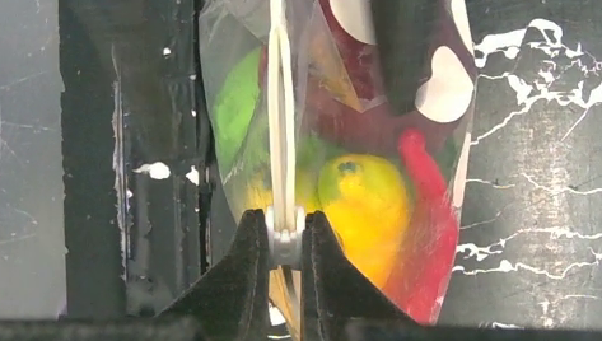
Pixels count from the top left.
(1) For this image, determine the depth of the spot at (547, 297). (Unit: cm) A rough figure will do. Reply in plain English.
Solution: I'd say 35 centimetres.
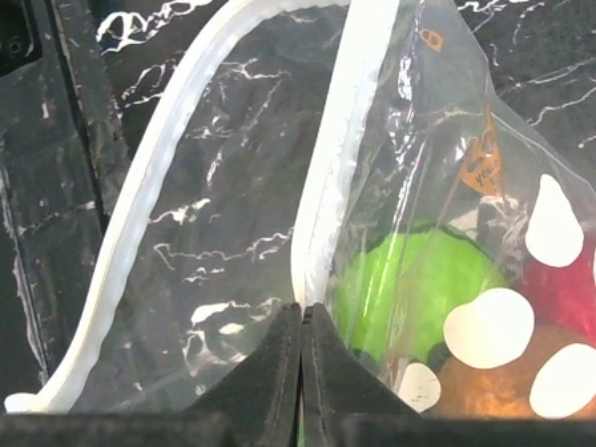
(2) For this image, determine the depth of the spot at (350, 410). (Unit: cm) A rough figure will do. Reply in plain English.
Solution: I'd say 8 centimetres.
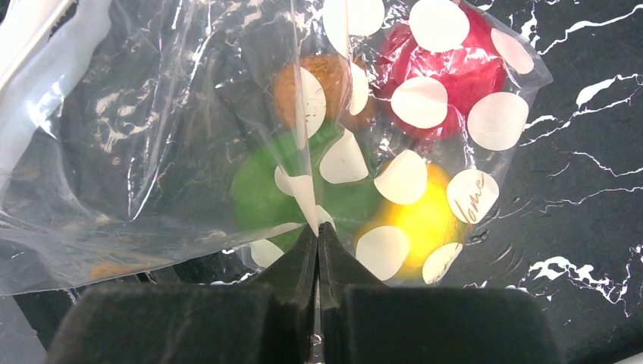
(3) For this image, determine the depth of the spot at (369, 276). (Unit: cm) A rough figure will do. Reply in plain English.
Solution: I'd say 9 centimetres.
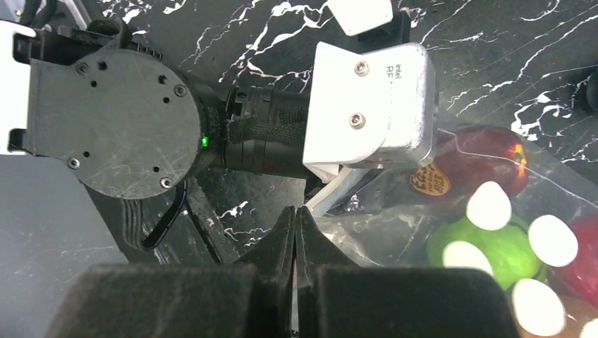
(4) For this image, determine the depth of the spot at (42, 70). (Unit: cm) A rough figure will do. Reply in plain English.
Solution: I'd say 12 centimetres.
